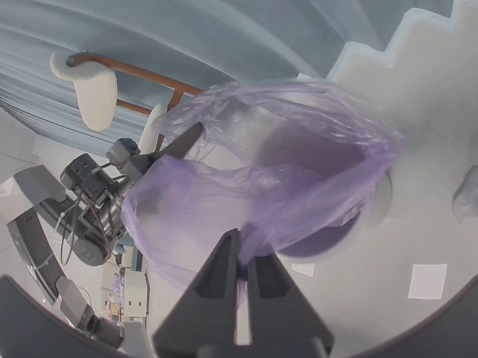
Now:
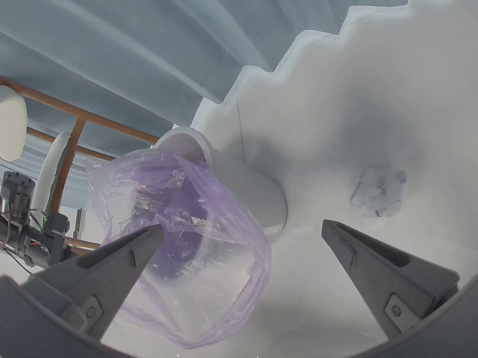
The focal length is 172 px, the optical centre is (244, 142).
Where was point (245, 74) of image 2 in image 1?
[347, 51]
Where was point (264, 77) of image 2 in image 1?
[369, 56]
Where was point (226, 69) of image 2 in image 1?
[329, 44]
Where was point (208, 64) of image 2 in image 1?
[313, 38]
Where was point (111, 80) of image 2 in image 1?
[210, 53]
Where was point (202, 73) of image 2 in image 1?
[307, 47]
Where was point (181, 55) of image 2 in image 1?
[288, 28]
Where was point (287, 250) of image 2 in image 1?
[383, 238]
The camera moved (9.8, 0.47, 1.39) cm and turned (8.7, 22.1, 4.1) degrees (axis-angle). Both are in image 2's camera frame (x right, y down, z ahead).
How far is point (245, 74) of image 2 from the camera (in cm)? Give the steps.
Match in image 1: (347, 51)
Lens distortion: too large to triangulate
Depth by eye ≈ 54.9 cm
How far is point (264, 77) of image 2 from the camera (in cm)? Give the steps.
Match in image 1: (369, 56)
Lens distortion: too large to triangulate
Depth by eye ≈ 50.0 cm
